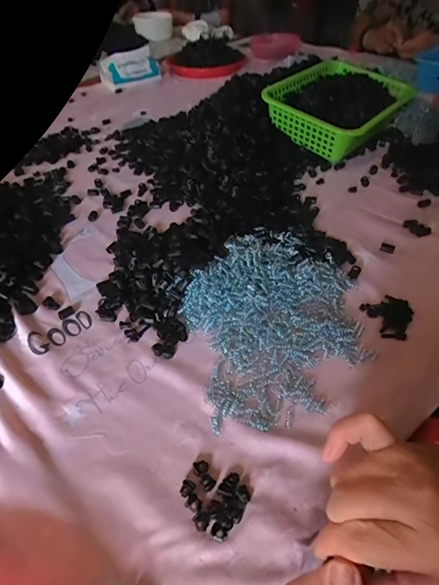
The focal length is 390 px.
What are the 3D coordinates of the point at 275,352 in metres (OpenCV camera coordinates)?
(0.065, 0.070, 0.448)

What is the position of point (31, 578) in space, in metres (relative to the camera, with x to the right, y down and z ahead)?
(-0.150, 0.228, 0.309)

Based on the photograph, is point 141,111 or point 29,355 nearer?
point 29,355

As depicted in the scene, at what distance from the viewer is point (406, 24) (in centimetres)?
112.1

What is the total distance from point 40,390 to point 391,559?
1.178 ft

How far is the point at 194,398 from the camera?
1.350 ft

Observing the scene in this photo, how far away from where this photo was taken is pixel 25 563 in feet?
1.039

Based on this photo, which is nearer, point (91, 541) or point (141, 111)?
point (91, 541)

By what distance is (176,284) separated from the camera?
1.628 ft

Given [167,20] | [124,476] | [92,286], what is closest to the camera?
[124,476]

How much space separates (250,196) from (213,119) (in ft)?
0.617

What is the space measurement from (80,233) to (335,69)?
0.640 meters

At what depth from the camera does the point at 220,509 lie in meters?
0.333

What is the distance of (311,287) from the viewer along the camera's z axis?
1.665 feet

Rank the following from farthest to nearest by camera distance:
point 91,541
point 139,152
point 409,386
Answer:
point 139,152 → point 409,386 → point 91,541

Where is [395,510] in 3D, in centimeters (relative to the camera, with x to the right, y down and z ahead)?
(10.0, 12.4, 22.1)

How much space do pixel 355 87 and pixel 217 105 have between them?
0.267 meters

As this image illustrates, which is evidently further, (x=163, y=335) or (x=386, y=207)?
(x=386, y=207)

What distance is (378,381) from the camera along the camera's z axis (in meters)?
0.422

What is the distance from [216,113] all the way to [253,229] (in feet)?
0.953

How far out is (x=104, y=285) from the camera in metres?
0.527

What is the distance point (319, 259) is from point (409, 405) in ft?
0.715

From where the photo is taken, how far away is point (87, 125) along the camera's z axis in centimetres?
90.1
